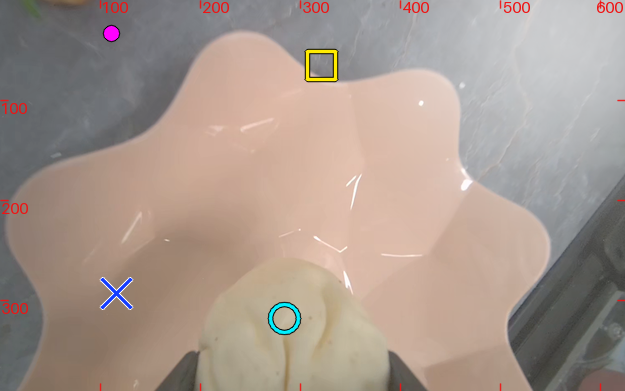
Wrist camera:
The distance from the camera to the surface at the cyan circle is 7.9 centimeters.
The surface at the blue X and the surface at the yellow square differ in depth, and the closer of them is the surface at the blue X.
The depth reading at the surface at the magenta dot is 16.2 centimeters.
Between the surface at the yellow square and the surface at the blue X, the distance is 17.9 centimeters.
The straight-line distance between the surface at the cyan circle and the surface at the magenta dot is 18.8 centimeters.
